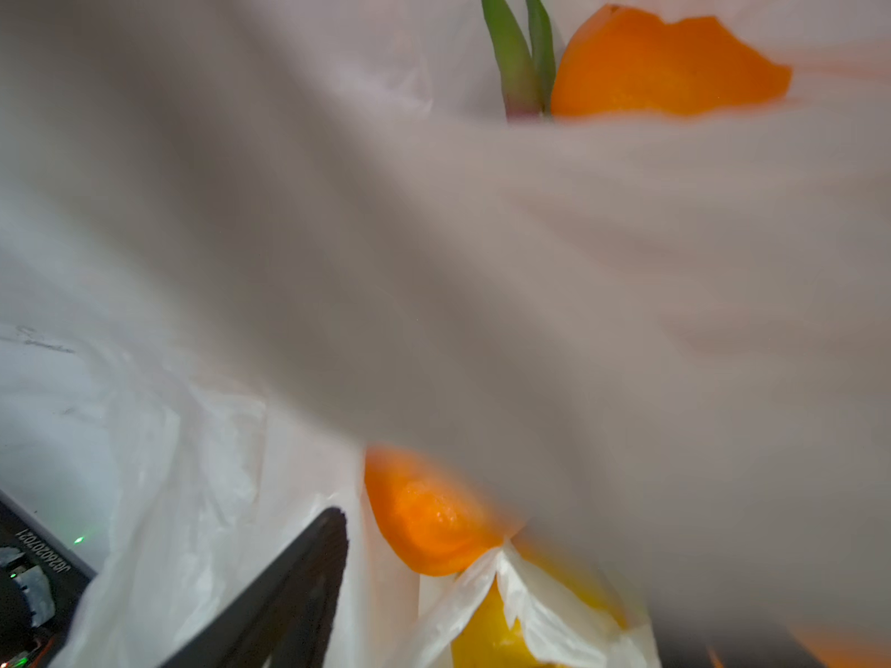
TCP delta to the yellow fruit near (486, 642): 1 mm right, 77 mm down, 12 mm forward.
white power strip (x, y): Not in this picture.
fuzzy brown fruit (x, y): Fuzzy brown fruit not visible.
